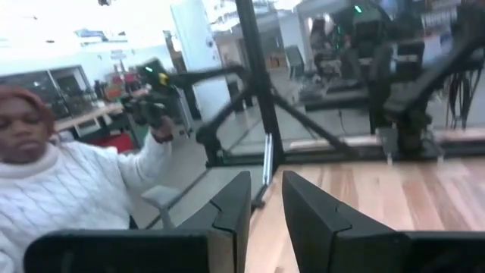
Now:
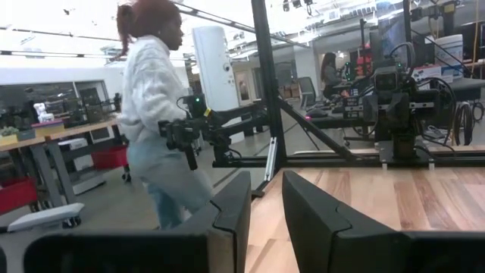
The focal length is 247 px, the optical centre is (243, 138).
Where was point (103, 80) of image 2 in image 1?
[80, 66]
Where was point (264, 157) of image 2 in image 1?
[260, 154]
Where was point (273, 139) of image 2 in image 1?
[269, 136]
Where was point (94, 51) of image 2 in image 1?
[65, 34]
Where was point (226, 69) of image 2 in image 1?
[210, 44]
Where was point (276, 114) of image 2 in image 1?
[269, 110]
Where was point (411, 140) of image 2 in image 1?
[417, 132]
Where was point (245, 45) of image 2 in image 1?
[227, 15]
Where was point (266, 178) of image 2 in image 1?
[264, 182]
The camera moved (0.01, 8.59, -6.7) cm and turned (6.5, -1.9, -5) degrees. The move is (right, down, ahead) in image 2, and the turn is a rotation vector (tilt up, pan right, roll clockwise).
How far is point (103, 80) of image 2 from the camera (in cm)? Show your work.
Match in image 1: (80, 66)
Lens distortion: small
With the camera's turn undone = (80, 66) rotated by (-6.5, 1.9, 5) degrees = (101, 84)
Shift in y = 84 - 80 = 4 px, too small to triangulate
Estimated depth ≈ 484.2 cm
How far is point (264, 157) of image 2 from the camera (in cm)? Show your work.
Match in image 1: (260, 154)
Lens distortion: small
With the camera's turn undone = (260, 154) rotated by (-6.5, 1.9, 5) degrees = (266, 184)
Shift in y = 184 - 157 = 27 px
Pixels from centre = 184 - 138 = 46 px
Depth = (focal length * move down - pixels from centre * move ahead) / shift = (247 * 8.59 - 46 * (-6.7)) / 27 = (2121.73 - (-308.2)) / 27 = 2429.93 / 27 = 90.0 cm
